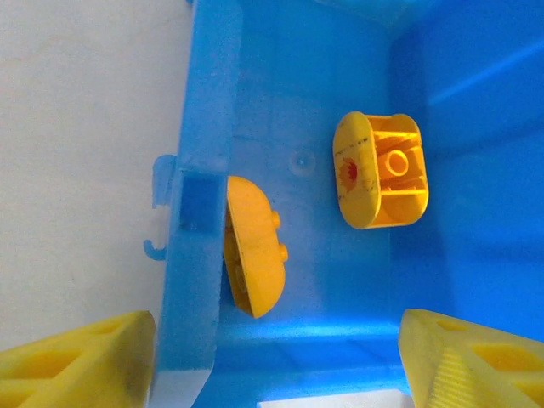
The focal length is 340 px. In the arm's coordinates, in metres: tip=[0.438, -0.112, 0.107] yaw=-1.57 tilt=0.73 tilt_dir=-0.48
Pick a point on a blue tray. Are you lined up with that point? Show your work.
Blue tray: at (280, 68)
Going straight down, the gripper lands at: (230, 307)
Offset right in the image ≈ 0.034 m
Offset up in the image ≈ 0.132 m
Image right, in the arm's axes = (cos(yaw), sin(yaw)) = (cos(-1.57), sin(-1.57)) = (0.001, -1.000)
Image up, in the arm's axes = (-sin(yaw), cos(yaw)) = (1.000, 0.001)
Move = offset right × image right + offset up × image up = 0.034 × (0.001, -1.000) + 0.132 × (1.000, 0.001) = (0.132, -0.034) m
Target = tip + move = (0.438, -0.112) + (0.132, -0.034) = (0.570, -0.146) m
Distance to move = √(0.132² + (-0.034)²) = 0.136 m
Lined up (within 0.02 m)? 0.136 ≥ 0.02, so no
